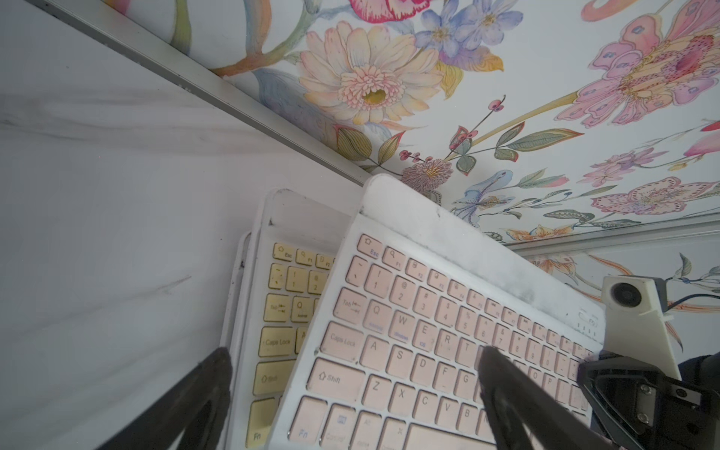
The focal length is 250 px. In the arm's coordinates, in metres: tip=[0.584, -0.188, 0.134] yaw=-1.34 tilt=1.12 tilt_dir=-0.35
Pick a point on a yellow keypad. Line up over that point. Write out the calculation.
Yellow keypad: pixel (284, 311)
Spot straight below the gripper: (310, 356)
Gap right in the image ≈ 0.011 m, ignoring height (the point only appears left of the landing spot because of the viewpoint)
Gap up in the image ≈ 0.020 m
Image right, in the arm's axes = (cos(yaw), sin(yaw)) = (cos(-1.34), sin(-1.34)) = (0.229, -0.973)
Image up, in the arm's axes = (-sin(yaw), cos(yaw)) = (0.973, 0.229)
Move = gap right · image right + gap up · image up = 0.011 · (0.229, -0.973) + 0.020 · (0.973, 0.229) = (0.022, -0.006) m
Target = tip + move = (0.584, -0.188) + (0.022, -0.006) = (0.606, -0.194) m
Distance to move = √(0.022² + (-0.006)²) = 0.023 m
Lined up to begin with (within 0.02 m)? 0.023 ≥ 0.02, so no
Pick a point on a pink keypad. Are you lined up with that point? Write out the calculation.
Pink keypad: pixel (428, 331)
Spot straight below the gripper: (310, 356)
Gap right in the image ≈ 0.061 m
Gap up in the image ≈ 0.009 m
Image right, in the arm's axes = (cos(yaw), sin(yaw)) = (cos(-1.34), sin(-1.34)) = (0.229, -0.973)
Image up, in the arm's axes = (-sin(yaw), cos(yaw)) = (0.973, 0.229)
Move = gap right · image right + gap up · image up = 0.061 · (0.229, -0.973) + 0.009 · (0.973, 0.229) = (0.023, -0.057) m
Target = tip + move = (0.584, -0.188) + (0.023, -0.057) = (0.607, -0.245) m
Distance to move = √(0.023² + (-0.057)²) = 0.061 m
Lined up (within 0.02 m)? 0.061 ≥ 0.02, so no
